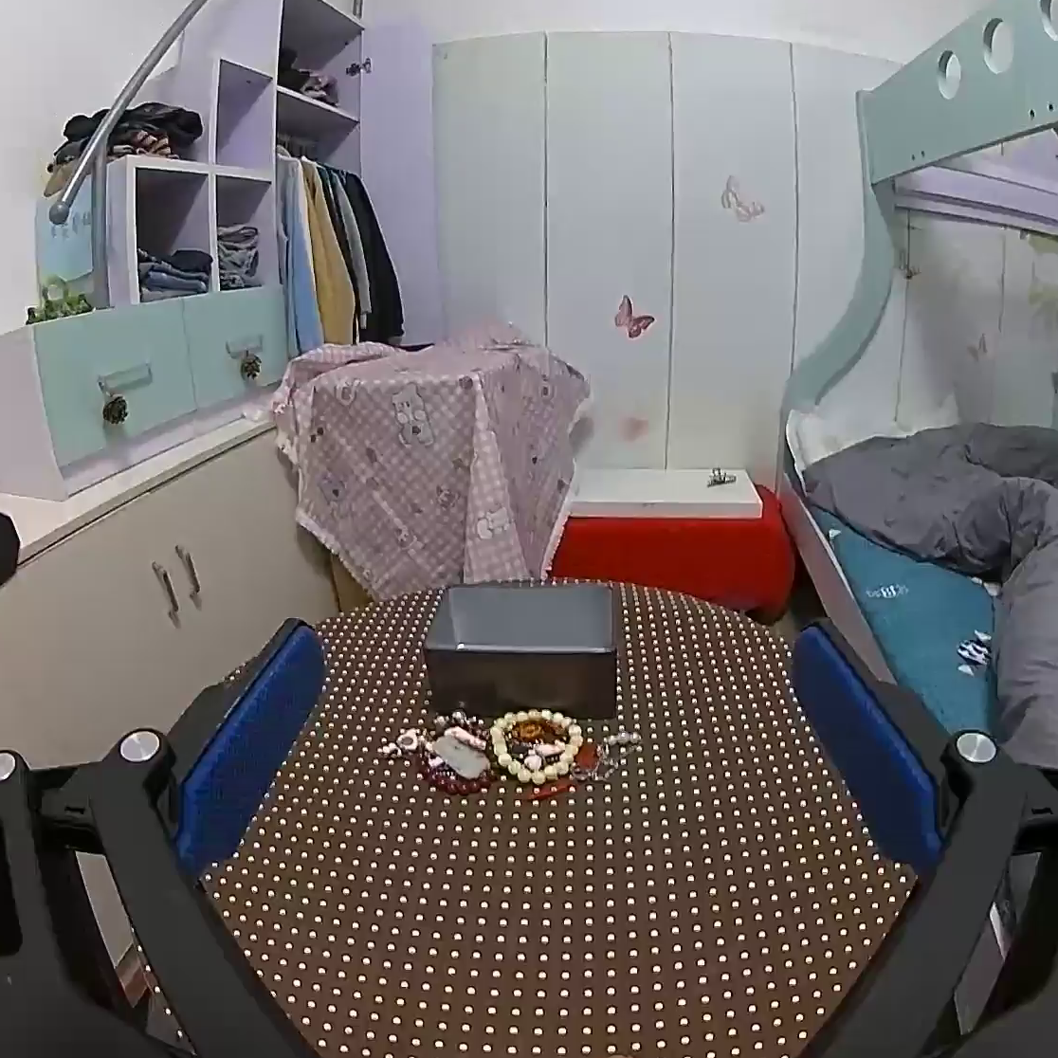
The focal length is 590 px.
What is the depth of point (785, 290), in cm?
167.1
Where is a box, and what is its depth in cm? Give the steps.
Location: (501, 646)
Edges: (424, 648), (616, 652)
Size in the image = √((616 − 424)² + (652 − 648)²) = 192 px
Actual size ≈ 13.8 cm
Distance = focal length × actual size ÷ size in the image = 590 × 13.8 ÷ 192 = 42.4 cm
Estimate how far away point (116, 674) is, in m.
0.690
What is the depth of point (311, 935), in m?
0.226
